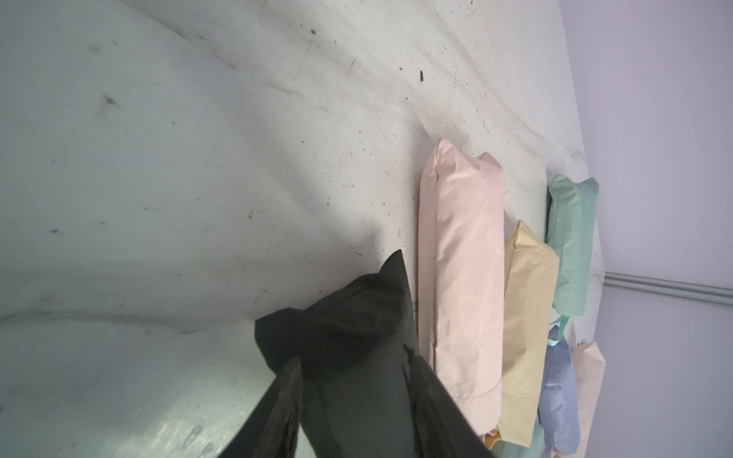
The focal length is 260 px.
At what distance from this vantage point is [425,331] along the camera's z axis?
0.172 meters

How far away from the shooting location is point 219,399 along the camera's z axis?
104 millimetres

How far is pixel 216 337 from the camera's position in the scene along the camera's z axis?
10.3 cm

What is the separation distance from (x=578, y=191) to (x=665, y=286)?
64.6 centimetres

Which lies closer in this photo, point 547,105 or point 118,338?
point 118,338

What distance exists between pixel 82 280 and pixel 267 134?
0.251 ft

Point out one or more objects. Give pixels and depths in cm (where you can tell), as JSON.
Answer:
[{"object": "desk", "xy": [159, 158], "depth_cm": 8.9}, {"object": "black sleeve", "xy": [348, 317]}]

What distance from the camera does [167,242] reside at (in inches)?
3.60

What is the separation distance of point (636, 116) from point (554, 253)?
15.04 inches

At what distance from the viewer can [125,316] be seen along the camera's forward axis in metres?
0.085

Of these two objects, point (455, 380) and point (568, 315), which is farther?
point (568, 315)

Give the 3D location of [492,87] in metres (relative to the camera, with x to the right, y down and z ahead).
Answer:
(0.123, -0.120, 0.240)

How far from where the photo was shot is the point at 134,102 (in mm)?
84

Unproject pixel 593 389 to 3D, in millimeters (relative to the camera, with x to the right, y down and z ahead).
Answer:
(399, 263, 440)

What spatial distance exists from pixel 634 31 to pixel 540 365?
1.449 ft

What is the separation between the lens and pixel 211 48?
0.317ft

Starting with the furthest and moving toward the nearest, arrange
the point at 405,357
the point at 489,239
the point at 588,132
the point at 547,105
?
1. the point at 588,132
2. the point at 547,105
3. the point at 489,239
4. the point at 405,357

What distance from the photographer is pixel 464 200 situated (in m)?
0.145
